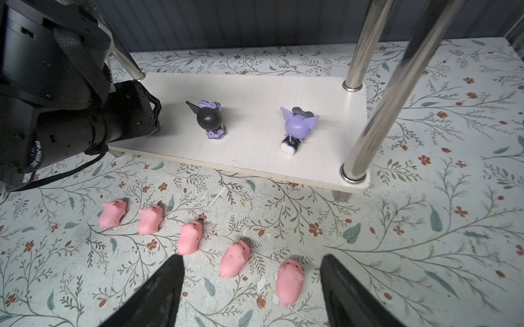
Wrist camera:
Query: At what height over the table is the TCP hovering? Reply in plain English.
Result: The drop is 18.6 cm.
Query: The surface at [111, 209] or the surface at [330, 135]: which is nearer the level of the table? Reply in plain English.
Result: The surface at [111, 209] is lower.
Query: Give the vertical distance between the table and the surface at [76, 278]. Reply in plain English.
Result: It's 0.0 cm up.
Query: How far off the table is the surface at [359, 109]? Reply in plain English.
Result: It's 6.5 cm up.
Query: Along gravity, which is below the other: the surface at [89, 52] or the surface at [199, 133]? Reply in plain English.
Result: The surface at [199, 133] is lower.
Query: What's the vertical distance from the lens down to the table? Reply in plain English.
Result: The camera is at 29.1 cm.
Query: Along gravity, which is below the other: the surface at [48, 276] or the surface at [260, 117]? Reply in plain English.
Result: It's the surface at [48, 276].
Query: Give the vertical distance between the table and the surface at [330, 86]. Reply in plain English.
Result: It's 6.4 cm up.
